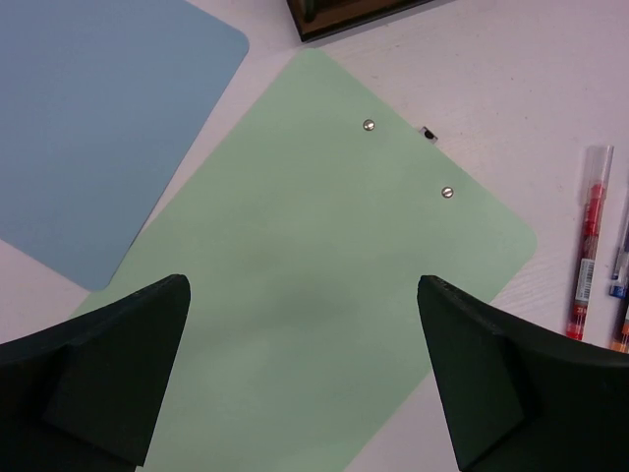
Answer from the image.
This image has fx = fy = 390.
Prompt: I want to know how far the red pen @ 601,154 is from the camera. I need it in inches. Reply in plain English.
Response: It's about 11in away.

Prompt: What's the fingertip-to-target distance if the target is the pale-green clipboard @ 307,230? I need it in inches. Reply in plain English.
Response: 5in, roughly.

Prompt: Based on this wrist cam shot, is the red pen @ 601,154 left of where the TCP is now? Answer yes or no.
Response: no

